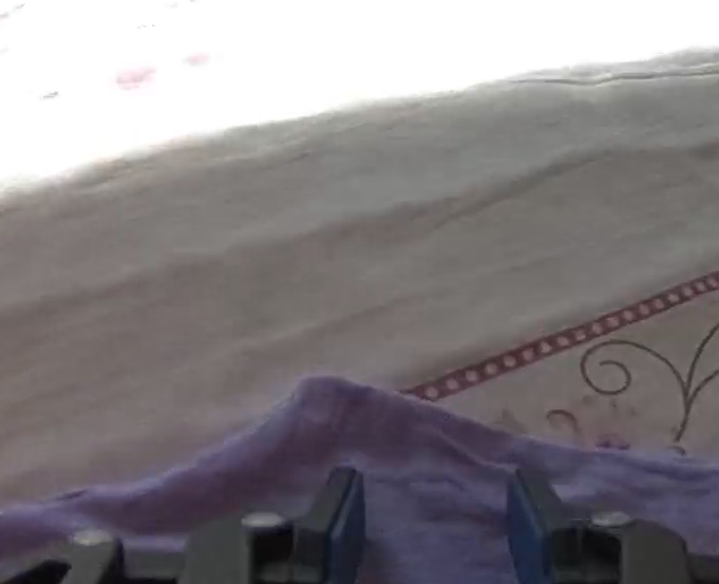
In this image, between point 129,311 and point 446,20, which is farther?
point 446,20

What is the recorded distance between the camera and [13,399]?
0.663ft

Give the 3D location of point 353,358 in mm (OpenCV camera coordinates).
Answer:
(-2, 18, 213)

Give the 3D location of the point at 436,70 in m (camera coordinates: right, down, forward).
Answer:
(0.030, -0.090, 0.311)

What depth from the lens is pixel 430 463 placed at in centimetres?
18.1

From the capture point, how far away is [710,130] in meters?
0.290

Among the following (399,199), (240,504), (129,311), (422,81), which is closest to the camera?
(240,504)

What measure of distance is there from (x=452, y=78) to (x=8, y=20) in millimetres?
220

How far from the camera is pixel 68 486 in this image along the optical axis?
7.27 inches

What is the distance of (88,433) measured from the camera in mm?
195

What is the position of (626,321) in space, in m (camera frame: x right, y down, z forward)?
(0.078, 0.009, 0.222)

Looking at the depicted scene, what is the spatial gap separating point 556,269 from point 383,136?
8.3 cm

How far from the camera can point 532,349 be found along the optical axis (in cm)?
21.6

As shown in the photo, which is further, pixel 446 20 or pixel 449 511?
pixel 446 20

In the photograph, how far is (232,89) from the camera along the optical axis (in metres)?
0.301

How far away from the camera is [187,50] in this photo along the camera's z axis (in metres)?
0.322

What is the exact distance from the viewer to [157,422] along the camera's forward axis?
19.9 centimetres

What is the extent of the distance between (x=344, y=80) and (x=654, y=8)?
174mm

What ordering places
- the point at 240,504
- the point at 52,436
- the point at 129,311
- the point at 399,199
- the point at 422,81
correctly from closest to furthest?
the point at 240,504 → the point at 52,436 → the point at 129,311 → the point at 399,199 → the point at 422,81

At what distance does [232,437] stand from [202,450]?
0.046 feet

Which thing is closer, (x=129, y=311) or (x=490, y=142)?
(x=129, y=311)

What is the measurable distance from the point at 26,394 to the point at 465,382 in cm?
12.0

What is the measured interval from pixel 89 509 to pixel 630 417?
13.8 cm
